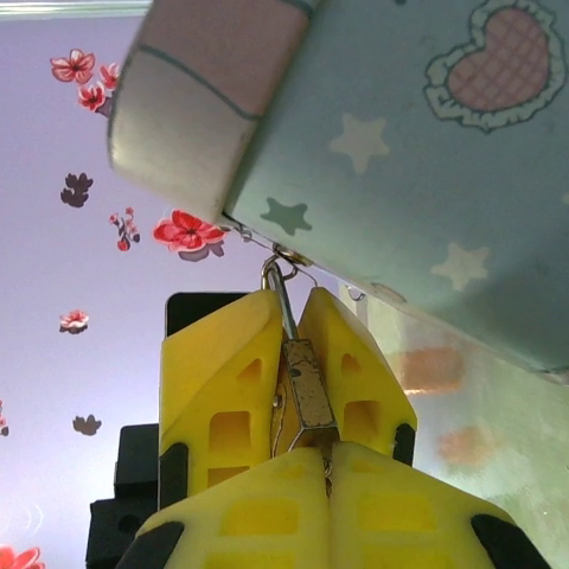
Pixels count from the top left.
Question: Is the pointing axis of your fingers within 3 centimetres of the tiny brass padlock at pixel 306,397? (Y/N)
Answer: Y

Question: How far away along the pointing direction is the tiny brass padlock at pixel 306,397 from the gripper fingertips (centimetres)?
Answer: 0.8 centimetres

